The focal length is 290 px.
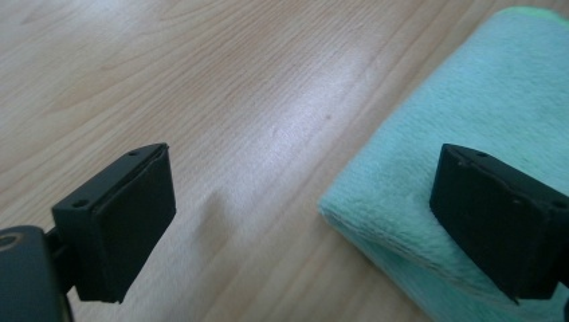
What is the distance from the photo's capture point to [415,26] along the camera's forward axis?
0.152 m

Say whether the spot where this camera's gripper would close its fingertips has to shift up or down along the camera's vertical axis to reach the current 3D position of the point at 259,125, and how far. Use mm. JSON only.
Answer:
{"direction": "up", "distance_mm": 23}

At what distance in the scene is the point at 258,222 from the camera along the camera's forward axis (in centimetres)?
12.1

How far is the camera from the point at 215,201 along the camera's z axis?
0.124 m

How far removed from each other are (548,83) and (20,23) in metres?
0.243

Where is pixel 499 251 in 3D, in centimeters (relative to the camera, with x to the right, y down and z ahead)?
(5.1, 2.1, 6.8)

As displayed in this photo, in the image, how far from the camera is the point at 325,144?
0.132 meters

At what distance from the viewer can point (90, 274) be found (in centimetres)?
6.3

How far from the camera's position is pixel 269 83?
142 millimetres

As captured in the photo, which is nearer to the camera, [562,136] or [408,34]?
[562,136]

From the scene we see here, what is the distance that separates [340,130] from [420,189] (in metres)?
0.051

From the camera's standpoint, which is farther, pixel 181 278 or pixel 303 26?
pixel 303 26

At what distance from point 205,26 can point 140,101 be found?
0.173 ft

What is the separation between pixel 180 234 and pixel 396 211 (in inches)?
3.33

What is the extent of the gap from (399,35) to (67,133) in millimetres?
170

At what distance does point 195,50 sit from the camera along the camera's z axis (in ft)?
0.486

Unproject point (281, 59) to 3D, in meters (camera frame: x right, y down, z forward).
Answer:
(-0.001, -0.051, 0.146)

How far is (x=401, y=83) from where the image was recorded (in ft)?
0.464

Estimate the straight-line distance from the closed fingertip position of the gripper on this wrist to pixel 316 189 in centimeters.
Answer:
1.5

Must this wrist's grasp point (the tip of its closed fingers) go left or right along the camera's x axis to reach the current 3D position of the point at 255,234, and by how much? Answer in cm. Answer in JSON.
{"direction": "left", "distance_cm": 2.2}

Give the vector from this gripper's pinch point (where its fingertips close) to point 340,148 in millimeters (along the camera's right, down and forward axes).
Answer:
(15, -12, 19)

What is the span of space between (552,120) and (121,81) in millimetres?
178

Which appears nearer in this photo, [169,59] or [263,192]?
[263,192]

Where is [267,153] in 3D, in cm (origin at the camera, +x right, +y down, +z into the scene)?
(-0.7, -0.3, 13.1)

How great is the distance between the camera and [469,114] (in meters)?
0.099
